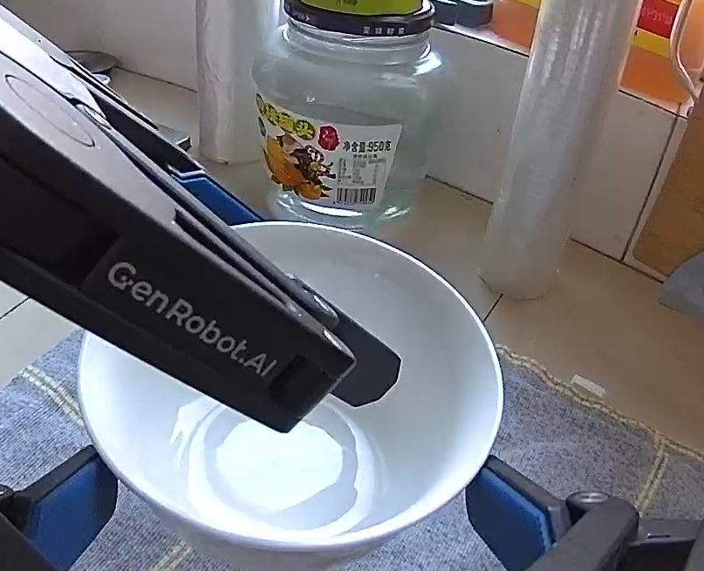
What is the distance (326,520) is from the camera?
5.97 inches

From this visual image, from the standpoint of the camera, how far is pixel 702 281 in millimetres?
284

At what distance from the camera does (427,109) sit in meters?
0.341

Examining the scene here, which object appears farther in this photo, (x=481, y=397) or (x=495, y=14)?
(x=495, y=14)

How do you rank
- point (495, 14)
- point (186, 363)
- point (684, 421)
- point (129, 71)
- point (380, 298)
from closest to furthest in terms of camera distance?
1. point (186, 363)
2. point (380, 298)
3. point (684, 421)
4. point (495, 14)
5. point (129, 71)

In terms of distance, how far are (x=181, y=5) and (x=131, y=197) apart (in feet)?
1.548

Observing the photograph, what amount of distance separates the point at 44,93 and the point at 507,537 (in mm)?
113

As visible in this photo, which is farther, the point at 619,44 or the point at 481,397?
the point at 619,44

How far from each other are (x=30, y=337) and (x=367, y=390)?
0.699ft

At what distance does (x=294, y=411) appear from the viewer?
101 mm

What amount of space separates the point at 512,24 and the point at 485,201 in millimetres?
122

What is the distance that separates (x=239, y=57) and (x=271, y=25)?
0.029 meters

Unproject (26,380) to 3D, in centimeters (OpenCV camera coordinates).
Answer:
(-15.0, 4.4, 27.3)

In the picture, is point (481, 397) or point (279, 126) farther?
point (279, 126)

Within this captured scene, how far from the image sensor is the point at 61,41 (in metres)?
0.579

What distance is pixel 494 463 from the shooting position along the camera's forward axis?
0.134 meters

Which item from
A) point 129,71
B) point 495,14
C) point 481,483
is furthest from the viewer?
point 129,71

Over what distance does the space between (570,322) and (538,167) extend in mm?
90

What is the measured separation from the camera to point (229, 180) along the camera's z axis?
0.420 metres

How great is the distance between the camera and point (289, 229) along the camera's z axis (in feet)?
0.605

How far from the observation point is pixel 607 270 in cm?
38.9

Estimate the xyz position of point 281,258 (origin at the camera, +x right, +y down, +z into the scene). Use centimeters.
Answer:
(-2.0, -0.8, 18.5)

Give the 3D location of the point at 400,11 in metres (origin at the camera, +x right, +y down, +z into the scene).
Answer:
(0.026, -0.138, 0.308)
